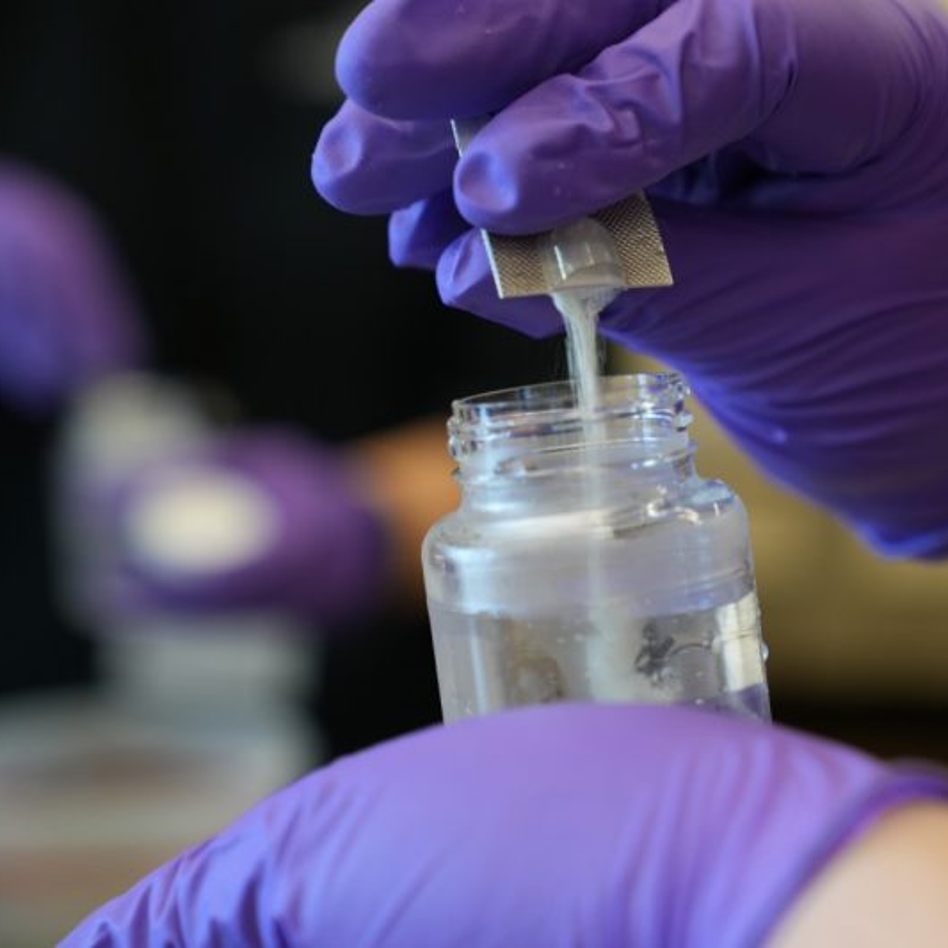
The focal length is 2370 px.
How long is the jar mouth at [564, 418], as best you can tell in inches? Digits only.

1.6

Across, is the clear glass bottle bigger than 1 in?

yes

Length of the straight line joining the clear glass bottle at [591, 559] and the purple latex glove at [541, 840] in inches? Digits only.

2.1

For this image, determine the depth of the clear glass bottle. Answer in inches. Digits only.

15.1

